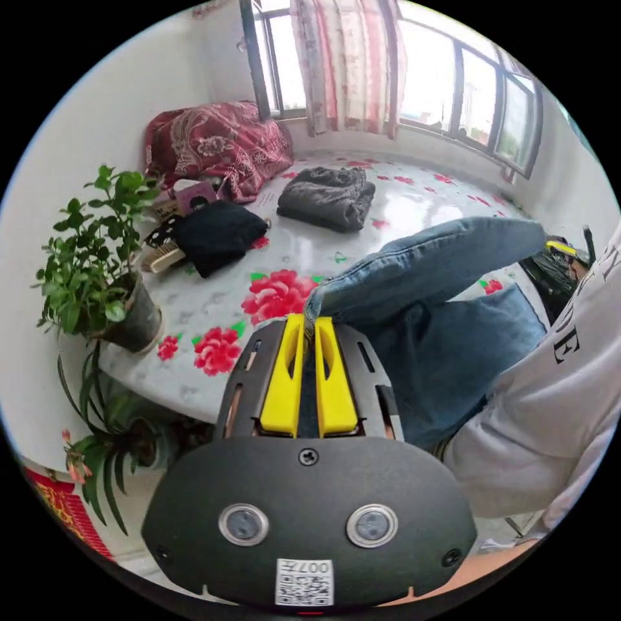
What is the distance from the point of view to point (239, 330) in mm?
438

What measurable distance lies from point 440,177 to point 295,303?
1852 mm

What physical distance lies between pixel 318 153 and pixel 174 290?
1.793 metres

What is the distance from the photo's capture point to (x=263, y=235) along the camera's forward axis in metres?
0.642

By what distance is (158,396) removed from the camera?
0.345 metres

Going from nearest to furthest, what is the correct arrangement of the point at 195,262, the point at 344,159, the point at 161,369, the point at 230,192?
1. the point at 161,369
2. the point at 195,262
3. the point at 230,192
4. the point at 344,159

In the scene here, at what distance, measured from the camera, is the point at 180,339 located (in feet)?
1.409

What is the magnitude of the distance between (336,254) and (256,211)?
0.509m

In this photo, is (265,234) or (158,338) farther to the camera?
(265,234)

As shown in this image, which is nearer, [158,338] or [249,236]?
[158,338]

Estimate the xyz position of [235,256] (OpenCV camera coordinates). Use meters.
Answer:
(-0.256, -0.195, 0.549)

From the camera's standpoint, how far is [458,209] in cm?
79.6

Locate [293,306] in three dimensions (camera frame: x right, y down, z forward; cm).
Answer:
(-5.2, -2.5, 46.5)

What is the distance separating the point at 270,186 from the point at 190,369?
3.619ft

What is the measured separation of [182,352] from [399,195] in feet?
4.047

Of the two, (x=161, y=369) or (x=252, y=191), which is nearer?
(x=161, y=369)

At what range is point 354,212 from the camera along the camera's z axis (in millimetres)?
570

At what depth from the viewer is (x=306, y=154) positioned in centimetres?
135.9

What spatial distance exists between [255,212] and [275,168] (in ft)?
1.957

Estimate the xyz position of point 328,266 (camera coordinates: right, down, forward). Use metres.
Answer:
(0.046, -0.150, 0.537)

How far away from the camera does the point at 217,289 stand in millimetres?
515

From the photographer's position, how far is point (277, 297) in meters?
0.483

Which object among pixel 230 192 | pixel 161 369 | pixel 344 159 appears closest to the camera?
pixel 161 369
